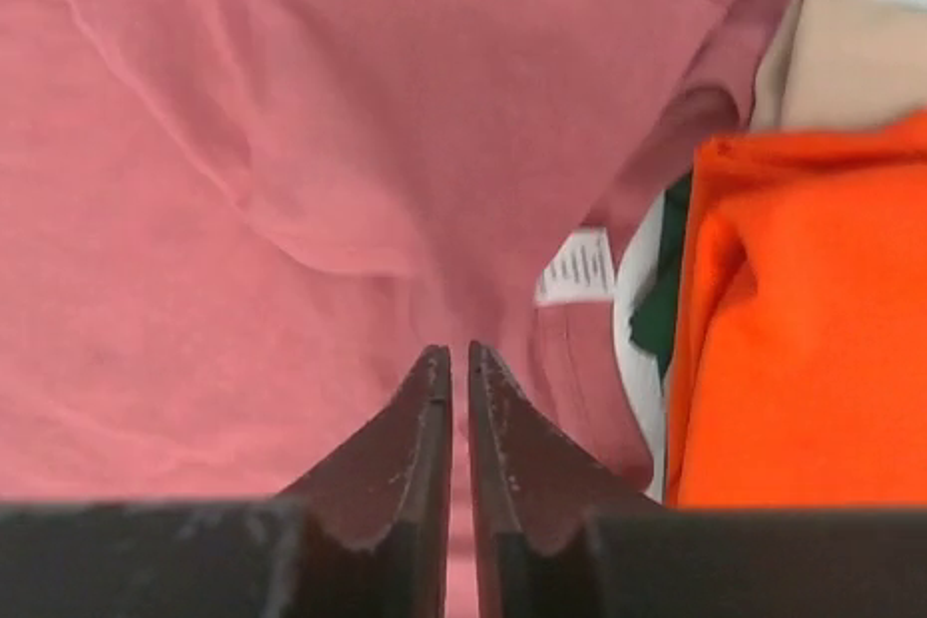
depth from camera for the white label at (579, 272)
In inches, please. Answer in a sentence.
The white label at (579, 272) is at a depth of 11.3 inches.
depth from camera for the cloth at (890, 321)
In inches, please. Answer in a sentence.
The cloth at (890, 321) is at a depth of 8.2 inches.
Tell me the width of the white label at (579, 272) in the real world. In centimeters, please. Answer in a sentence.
The true width of the white label at (579, 272) is 2.4 centimeters.
